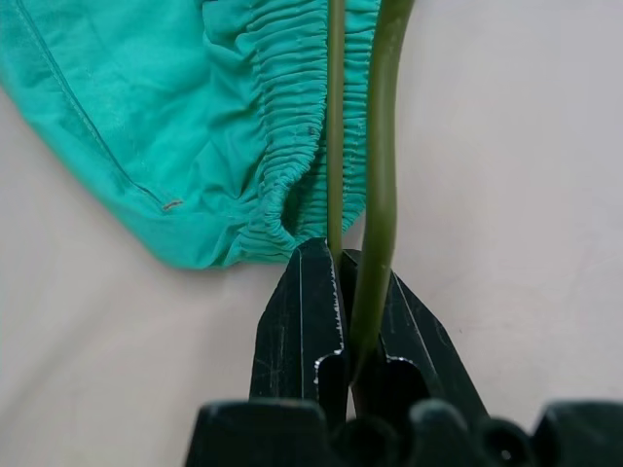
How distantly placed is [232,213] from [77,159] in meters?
0.054

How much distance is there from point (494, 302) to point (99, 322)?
0.448 feet

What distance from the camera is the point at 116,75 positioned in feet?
0.422

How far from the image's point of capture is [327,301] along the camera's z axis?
69mm

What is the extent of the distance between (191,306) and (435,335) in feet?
0.293

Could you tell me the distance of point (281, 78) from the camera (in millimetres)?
117

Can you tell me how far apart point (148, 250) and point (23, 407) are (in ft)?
0.206

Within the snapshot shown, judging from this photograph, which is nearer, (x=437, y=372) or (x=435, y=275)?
(x=437, y=372)

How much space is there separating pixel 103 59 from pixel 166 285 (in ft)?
0.259

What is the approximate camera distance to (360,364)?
0.064 m

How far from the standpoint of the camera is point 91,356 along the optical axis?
126 millimetres

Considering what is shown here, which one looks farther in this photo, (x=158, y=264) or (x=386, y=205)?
(x=158, y=264)

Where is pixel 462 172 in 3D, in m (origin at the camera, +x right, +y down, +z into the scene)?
(0.058, -0.021, 0.147)

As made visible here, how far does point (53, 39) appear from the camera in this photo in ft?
0.416

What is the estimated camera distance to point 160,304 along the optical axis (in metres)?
0.129

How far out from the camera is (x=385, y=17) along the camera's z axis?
0.058m

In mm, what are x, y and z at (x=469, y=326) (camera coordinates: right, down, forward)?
(56, 34, 136)

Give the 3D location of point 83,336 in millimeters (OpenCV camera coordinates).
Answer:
(-75, 35, 126)

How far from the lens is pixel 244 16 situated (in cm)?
12.0
